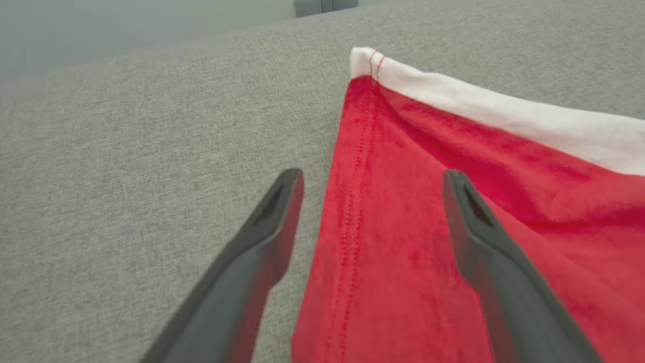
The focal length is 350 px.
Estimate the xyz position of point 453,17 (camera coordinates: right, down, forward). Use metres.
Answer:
(0.107, -0.135, 0.265)

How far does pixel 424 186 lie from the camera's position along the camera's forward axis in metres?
0.16

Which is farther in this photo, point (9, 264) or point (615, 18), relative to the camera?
point (615, 18)

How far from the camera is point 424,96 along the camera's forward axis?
0.545ft

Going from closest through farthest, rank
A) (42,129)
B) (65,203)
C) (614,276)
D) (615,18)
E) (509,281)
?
(509,281) → (614,276) → (65,203) → (42,129) → (615,18)

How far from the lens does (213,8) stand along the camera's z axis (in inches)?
20.30

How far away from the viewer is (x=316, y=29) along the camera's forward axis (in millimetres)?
265

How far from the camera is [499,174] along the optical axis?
0.16m

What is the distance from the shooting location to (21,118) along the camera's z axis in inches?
8.84

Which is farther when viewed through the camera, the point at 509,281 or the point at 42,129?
the point at 42,129

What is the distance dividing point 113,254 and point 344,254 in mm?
103

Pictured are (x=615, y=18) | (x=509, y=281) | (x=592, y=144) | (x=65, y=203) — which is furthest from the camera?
(x=615, y=18)

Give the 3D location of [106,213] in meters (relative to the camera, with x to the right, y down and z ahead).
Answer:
(-0.103, 0.015, 0.177)

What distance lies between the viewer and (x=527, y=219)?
0.15 metres

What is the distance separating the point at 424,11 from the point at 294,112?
15.8 cm

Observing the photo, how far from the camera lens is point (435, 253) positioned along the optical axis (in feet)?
0.48

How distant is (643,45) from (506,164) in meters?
0.20

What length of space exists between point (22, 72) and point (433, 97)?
1.975 ft

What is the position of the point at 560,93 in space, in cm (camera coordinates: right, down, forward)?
(15.3, -5.6, 20.2)

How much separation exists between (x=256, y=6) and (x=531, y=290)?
567 millimetres

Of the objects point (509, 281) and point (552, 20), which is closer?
point (509, 281)

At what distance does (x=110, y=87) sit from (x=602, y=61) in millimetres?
341

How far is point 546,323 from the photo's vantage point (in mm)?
59
